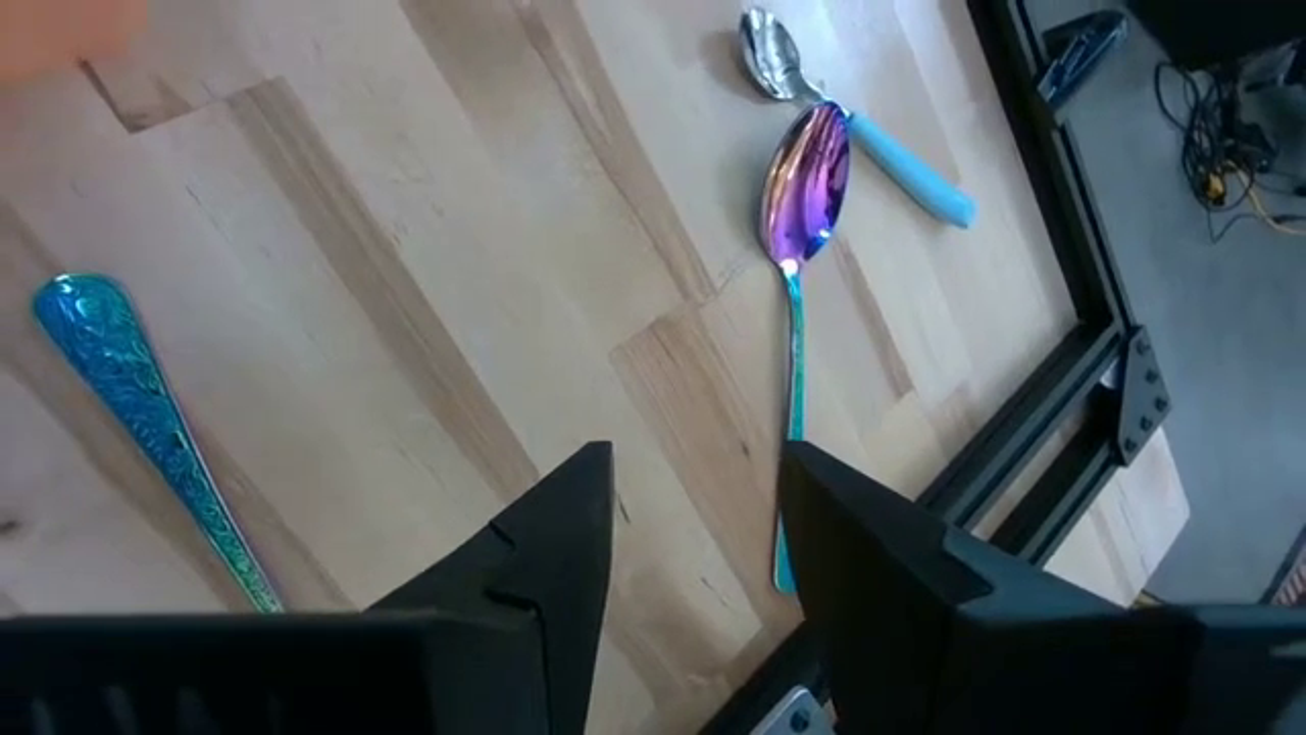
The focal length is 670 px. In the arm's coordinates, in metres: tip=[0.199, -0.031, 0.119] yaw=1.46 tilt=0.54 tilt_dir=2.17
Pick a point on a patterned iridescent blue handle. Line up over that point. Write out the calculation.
Patterned iridescent blue handle: at (84, 309)
Spot straight below the gripper: (521, 409)
Error right in the image: about -0.120 m
Error up in the image: about 0.032 m
Image right, in the arm's axes = (cos(yaw), sin(yaw)) = (cos(1.46), sin(1.46)) = (0.111, 0.994)
Image up, in the arm's axes = (-sin(yaw), cos(yaw)) = (-0.994, 0.111)
Move = error right * image right + error up * image up = -0.120 * (0.111, 0.994) + 0.032 * (-0.994, 0.111) = (-0.045, -0.116) m
New position = tip + move = (0.199, -0.031) + (-0.045, -0.116) = (0.154, -0.147) m
Length of the move = sqrt((-0.045)^2 + (-0.116)^2) = 0.124 m
Lined up before the move (within 0.02 m)? 0.124 >= 0.02, so no
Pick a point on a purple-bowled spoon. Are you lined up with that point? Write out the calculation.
Purple-bowled spoon: at (805, 184)
Spot straight below the gripper: (521, 409)
Error right in the image: about 0.115 m
Error up in the image: about 0.089 m
Image right, in the arm's axes = (cos(yaw), sin(yaw)) = (cos(1.46), sin(1.46)) = (0.111, 0.994)
Image up, in the arm's axes = (-sin(yaw), cos(yaw)) = (-0.994, 0.111)
Move = error right * image right + error up * image up = 0.115 * (0.111, 0.994) + 0.089 * (-0.994, 0.111) = (-0.076, 0.124) m
New position = tip + move = (0.199, -0.031) + (-0.076, 0.124) = (0.123, 0.093) m
Length of the move = sqrt((-0.076)^2 + 0.124^2) = 0.145 m
Lined up (within 0.02 m)? 0.145 >= 0.02, so no
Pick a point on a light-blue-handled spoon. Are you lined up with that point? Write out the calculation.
Light-blue-handled spoon: at (768, 47)
Spot straight below the gripper: (521, 409)
Error right in the image: about 0.102 m
Error up in the image: about 0.146 m
Image right, in the arm's axes = (cos(yaw), sin(yaw)) = (cos(1.46), sin(1.46)) = (0.111, 0.994)
Image up, in the arm's axes = (-sin(yaw), cos(yaw)) = (-0.994, 0.111)
Move = error right * image right + error up * image up = 0.102 * (0.111, 0.994) + 0.146 * (-0.994, 0.111) = (-0.134, 0.118) m
New position = tip + move = (0.199, -0.031) + (-0.134, 0.118) = (0.065, 0.087) m
Length of the move = sqrt((-0.134)^2 + 0.118^2) = 0.179 m
Lined up (within 0.02 m)? 0.179 >= 0.02, so no
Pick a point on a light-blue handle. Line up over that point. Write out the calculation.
Light-blue handle: at (931, 190)
Spot straight below the gripper: (521, 409)
Error right in the image: about 0.201 m
Error up in the image: about 0.098 m
Image right, in the arm's axes = (cos(yaw), sin(yaw)) = (cos(1.46), sin(1.46)) = (0.111, 0.994)
Image up, in the arm's axes = (-sin(yaw), cos(yaw)) = (-0.994, 0.111)
Move = error right * image right + error up * image up = 0.201 * (0.111, 0.994) + 0.098 * (-0.994, 0.111) = (-0.075, 0.211) m
New position = tip + move = (0.199, -0.031) + (-0.075, 0.211) = (0.124, 0.180) m
Length of the move = sqrt((-0.075)^2 + 0.211^2) = 0.224 m
Lined up before the move (within 0.02 m)? 0.224 >= 0.02, so no
